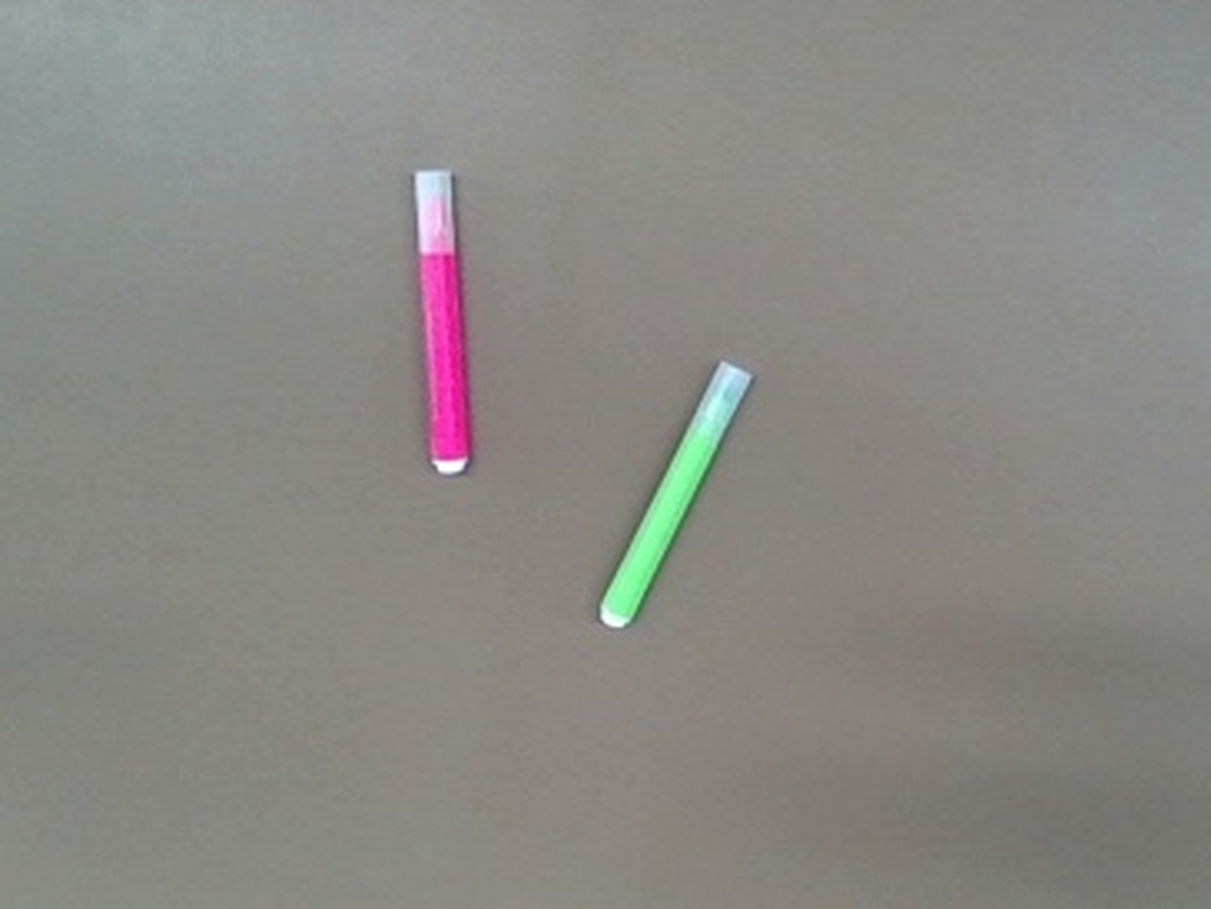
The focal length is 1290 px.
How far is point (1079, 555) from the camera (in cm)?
60.7
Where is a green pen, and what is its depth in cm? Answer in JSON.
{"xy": [695, 456], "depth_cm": 58.7}
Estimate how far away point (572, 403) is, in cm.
58.6
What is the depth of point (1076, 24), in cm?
55.8
